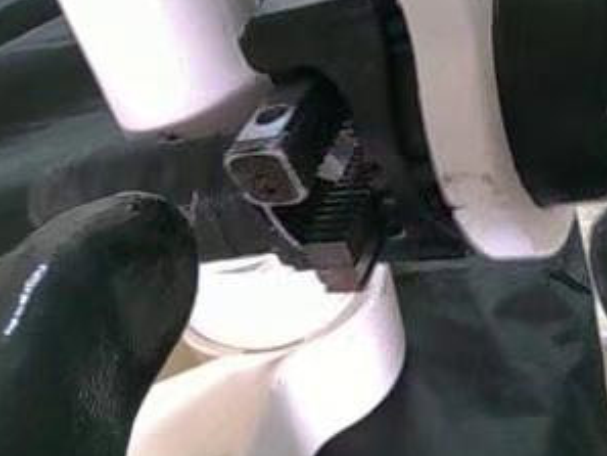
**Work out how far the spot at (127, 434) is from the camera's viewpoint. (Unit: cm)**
8.5 cm

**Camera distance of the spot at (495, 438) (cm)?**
20.1 cm

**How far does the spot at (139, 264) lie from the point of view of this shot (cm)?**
8.8 cm

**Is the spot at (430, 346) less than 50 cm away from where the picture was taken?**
Yes

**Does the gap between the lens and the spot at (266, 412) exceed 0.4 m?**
No

